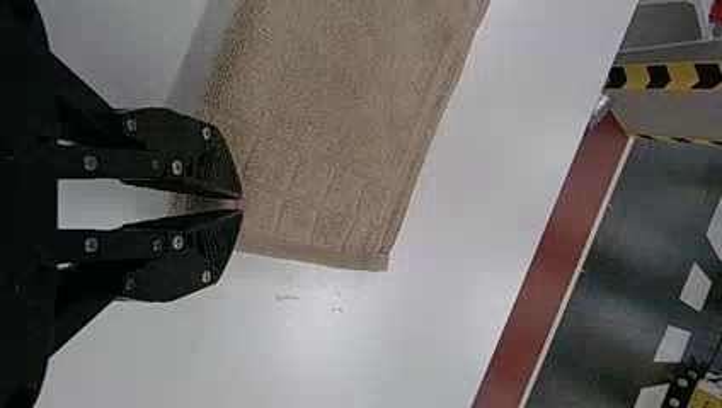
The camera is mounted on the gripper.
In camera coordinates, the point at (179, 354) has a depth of 22 cm.
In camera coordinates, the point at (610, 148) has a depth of 250 cm.
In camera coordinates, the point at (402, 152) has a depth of 28 cm.
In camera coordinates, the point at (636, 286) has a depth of 371 cm.
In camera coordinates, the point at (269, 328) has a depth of 26 cm.
